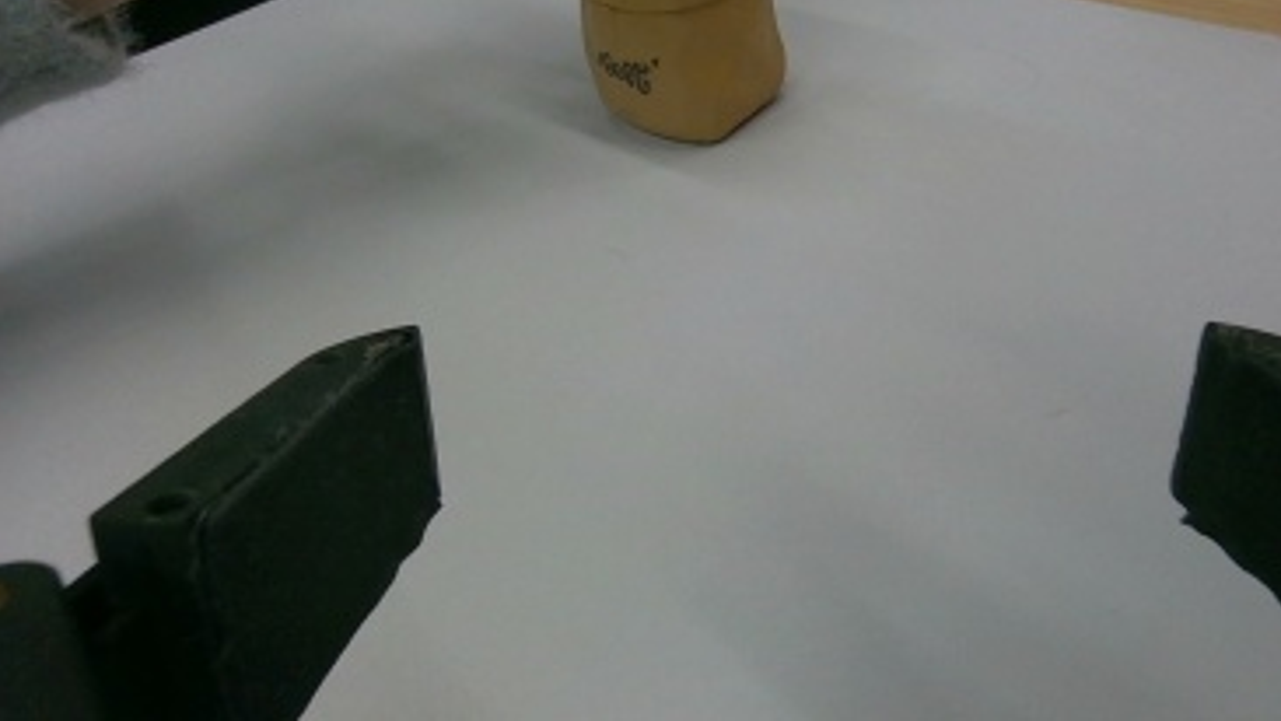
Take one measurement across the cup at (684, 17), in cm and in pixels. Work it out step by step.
Physical span ~ 7.6 cm
Edges: (582, 31), (772, 6)
Span in the image = sqrt((772 - 582)**2 + (31 - 6)**2) = 192 px
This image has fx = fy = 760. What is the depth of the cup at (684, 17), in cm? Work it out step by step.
Depth = focal length * physical span / span in the image = 760 * 7.6 / 192 = 30.1 cm
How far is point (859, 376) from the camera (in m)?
0.212
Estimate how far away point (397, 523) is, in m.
0.081
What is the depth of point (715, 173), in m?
0.296
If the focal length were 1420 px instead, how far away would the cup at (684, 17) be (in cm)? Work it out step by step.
Depth = focal length * physical span / span in the image = 1420 * 7.6 / 192 = 56.2 cm
